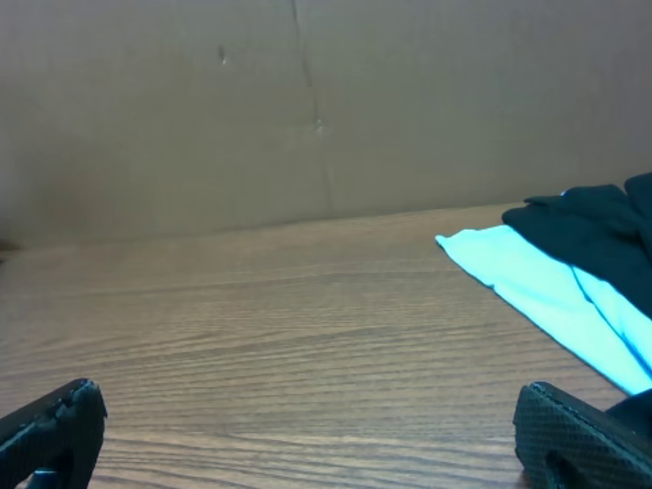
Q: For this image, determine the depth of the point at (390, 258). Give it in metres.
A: 0.52
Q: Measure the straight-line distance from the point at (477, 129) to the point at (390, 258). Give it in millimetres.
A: 206
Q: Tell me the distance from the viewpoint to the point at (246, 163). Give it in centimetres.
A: 62
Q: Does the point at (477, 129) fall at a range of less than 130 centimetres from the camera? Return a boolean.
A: True
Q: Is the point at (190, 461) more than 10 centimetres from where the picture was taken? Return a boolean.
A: True
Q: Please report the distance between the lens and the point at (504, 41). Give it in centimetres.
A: 51
